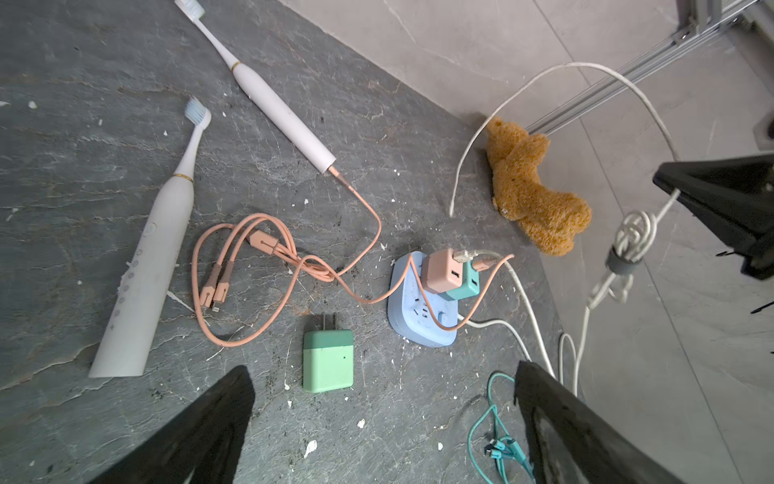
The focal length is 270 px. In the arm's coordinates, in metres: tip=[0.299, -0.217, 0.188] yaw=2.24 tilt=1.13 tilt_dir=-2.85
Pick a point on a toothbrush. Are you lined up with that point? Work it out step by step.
Toothbrush: pixel (125, 347)
Going straight down, the gripper lands at: (249, 394)
Error right in the image ≈ -0.084 m
Error up in the image ≈ 0.022 m
Image right, in the arm's axes = (cos(yaw), sin(yaw)) = (cos(2.24), sin(2.24)) = (-0.620, 0.784)
Image up, in the arm's axes = (-sin(yaw), cos(yaw)) = (-0.784, -0.620)
Move = error right * image right + error up * image up = -0.084 * (-0.620, 0.784) + 0.022 * (-0.784, -0.620) = (0.035, -0.079) m
New position = tip + move = (0.299, -0.217) + (0.035, -0.079) = (0.334, -0.296) m
Length of the move = sqrt(0.035^2 + (-0.079)^2) = 0.086 m
Lined up (within 0.02 m)? 0.086 >= 0.02, so no
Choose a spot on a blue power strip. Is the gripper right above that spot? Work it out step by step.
Blue power strip: pixel (412, 323)
Going straight down, the gripper lands at: (249, 394)
Error right in the image ≈ 0.148 m
Error up in the image ≈ 0.065 m
Image right, in the arm's axes = (cos(yaw), sin(yaw)) = (cos(2.24), sin(2.24)) = (-0.620, 0.784)
Image up, in the arm's axes = (-sin(yaw), cos(yaw)) = (-0.784, -0.620)
Move = error right * image right + error up * image up = 0.148 * (-0.620, 0.784) + 0.065 * (-0.784, -0.620) = (-0.143, 0.076) m
New position = tip + move = (0.299, -0.217) + (-0.143, 0.076) = (0.156, -0.141) m
Length of the move = sqrt((-0.143)^2 + 0.076^2) = 0.162 m
Lined up (within 0.02 m)? 0.162 >= 0.02, so no
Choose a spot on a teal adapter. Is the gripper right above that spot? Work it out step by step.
Teal adapter: pixel (469, 289)
Going straight down, the gripper lands at: (249, 394)
Error right in the image ≈ 0.196 m
Error up in the image ≈ 0.098 m
Image right, in the arm's axes = (cos(yaw), sin(yaw)) = (cos(2.24), sin(2.24)) = (-0.620, 0.784)
Image up, in the arm's axes = (-sin(yaw), cos(yaw)) = (-0.784, -0.620)
Move = error right * image right + error up * image up = 0.196 * (-0.620, 0.784) + 0.098 * (-0.784, -0.620) = (-0.198, 0.093) m
New position = tip + move = (0.299, -0.217) + (-0.198, 0.093) = (0.101, -0.124) m
Length of the move = sqrt((-0.198)^2 + 0.093^2) = 0.219 m
Lined up (within 0.02 m)? 0.219 >= 0.02, so no
